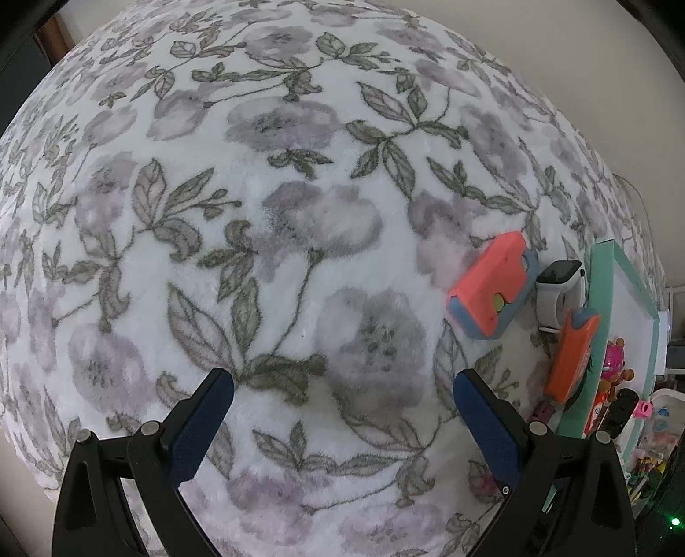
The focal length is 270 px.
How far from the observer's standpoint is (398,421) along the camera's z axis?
135mm

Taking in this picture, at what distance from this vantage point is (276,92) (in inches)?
6.24

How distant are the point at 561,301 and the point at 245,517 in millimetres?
280

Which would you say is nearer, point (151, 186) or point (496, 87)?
point (151, 186)

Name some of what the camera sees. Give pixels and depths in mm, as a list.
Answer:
- pink toy knife (493,285): 136 mm

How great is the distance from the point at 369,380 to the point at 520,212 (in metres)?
0.167

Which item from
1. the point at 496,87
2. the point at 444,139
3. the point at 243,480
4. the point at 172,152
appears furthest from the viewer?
the point at 496,87

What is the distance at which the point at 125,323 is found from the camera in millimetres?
119

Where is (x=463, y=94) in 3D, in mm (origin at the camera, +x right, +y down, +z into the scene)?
(110, -170, 187)

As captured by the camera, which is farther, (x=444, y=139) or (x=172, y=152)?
(x=444, y=139)

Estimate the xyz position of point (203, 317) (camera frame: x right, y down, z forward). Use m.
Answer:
(-0.073, 0.019, 0.128)

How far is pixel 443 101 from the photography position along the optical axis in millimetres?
180

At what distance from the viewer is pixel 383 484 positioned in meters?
0.127

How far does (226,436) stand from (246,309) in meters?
0.072

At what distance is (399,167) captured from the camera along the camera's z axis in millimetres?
161

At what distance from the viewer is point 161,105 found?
144 millimetres

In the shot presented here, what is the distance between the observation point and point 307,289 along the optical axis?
13.9 cm

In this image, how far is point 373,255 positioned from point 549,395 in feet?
0.597
